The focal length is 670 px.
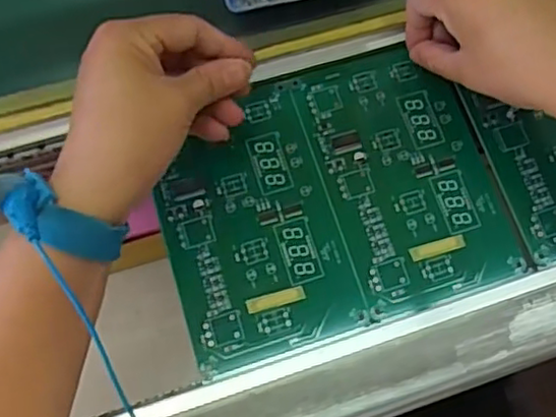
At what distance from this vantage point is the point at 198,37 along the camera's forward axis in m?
0.381

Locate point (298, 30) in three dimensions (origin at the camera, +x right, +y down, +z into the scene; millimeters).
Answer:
(14, -120, 447)

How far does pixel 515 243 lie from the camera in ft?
1.318

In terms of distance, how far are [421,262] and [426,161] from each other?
0.068 meters

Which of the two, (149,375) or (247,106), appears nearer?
(247,106)

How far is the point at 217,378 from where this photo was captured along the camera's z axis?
379 mm

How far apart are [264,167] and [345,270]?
84mm

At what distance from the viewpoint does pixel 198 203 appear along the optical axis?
1.361 feet

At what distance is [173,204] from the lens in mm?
416

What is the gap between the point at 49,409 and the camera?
1.059 ft

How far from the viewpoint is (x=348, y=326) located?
0.386 metres

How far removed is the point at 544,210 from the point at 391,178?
0.098 m

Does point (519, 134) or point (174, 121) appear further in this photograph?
point (519, 134)

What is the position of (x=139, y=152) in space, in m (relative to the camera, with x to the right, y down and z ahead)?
(-0.068, -0.028, 0.335)

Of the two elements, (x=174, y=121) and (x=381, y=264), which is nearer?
(x=174, y=121)

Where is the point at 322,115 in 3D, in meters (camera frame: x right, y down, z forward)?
(0.030, -0.061, 0.436)

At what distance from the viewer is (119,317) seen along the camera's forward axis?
49.1cm

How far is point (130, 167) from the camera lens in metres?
0.332

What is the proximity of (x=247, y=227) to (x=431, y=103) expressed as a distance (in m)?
0.149

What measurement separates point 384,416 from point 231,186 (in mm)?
165

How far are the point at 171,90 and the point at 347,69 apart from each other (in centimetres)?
14.7

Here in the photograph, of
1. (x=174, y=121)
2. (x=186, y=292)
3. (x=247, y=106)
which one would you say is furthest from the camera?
(x=247, y=106)

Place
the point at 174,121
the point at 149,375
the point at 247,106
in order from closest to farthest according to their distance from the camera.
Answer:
the point at 174,121
the point at 247,106
the point at 149,375
